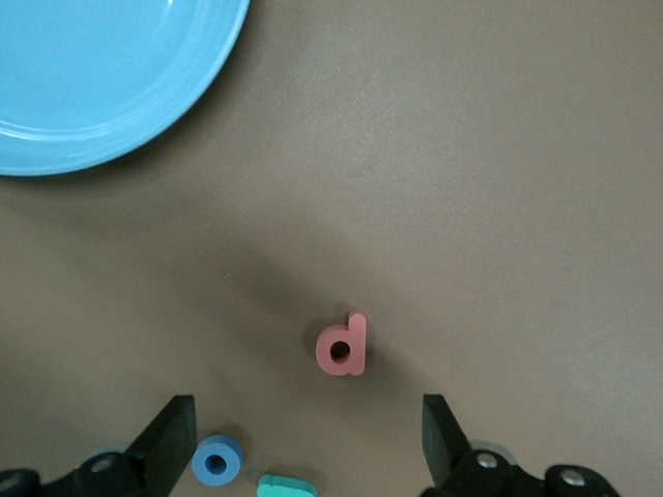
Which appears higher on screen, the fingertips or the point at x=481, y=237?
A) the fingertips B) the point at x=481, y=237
B)
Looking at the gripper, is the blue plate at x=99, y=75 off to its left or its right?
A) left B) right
A)
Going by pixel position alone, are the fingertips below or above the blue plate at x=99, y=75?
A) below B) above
A)
